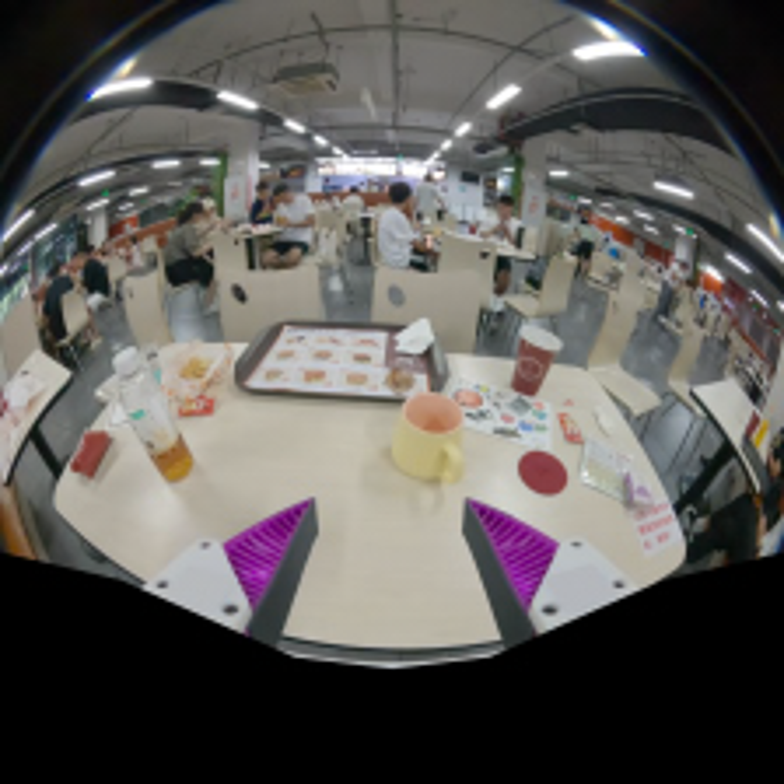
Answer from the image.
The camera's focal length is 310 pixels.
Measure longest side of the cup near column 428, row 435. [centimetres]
11.8 centimetres
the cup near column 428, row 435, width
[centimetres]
8.1 centimetres
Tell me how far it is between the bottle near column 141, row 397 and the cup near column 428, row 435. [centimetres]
36.6 centimetres
